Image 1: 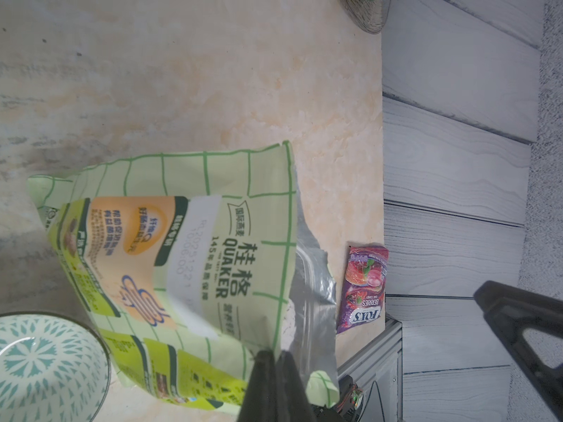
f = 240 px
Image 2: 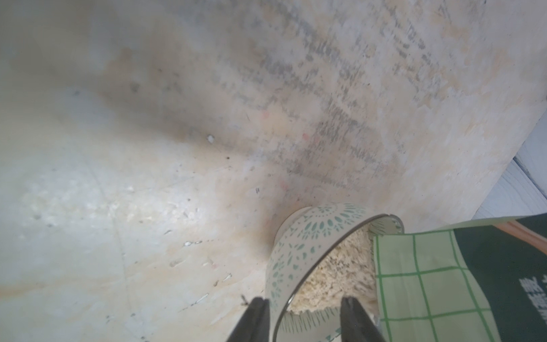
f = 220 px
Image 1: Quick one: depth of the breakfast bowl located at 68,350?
19.8 centimetres

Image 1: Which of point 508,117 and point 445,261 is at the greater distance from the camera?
point 445,261

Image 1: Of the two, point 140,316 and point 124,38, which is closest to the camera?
point 140,316

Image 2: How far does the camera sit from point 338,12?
12.4 centimetres

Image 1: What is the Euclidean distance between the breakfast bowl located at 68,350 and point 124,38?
27.9 centimetres

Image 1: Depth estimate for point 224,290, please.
10.4 centimetres

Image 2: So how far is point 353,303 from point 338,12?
13.8 centimetres

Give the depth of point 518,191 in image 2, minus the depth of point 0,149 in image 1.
31.2 centimetres

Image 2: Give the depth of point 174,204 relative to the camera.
12.9 centimetres

